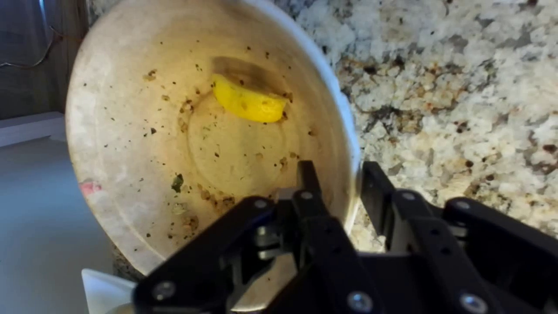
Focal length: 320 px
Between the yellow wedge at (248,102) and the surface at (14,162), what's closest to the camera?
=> Going with the yellow wedge at (248,102).
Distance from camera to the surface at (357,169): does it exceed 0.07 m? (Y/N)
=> Y
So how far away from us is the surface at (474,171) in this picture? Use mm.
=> 200 mm or so.
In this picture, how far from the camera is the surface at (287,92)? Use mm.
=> Looks like 199 mm.
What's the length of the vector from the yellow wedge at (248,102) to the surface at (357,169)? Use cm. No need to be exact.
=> I'd say 8 cm.
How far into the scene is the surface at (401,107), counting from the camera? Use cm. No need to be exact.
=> About 20 cm.
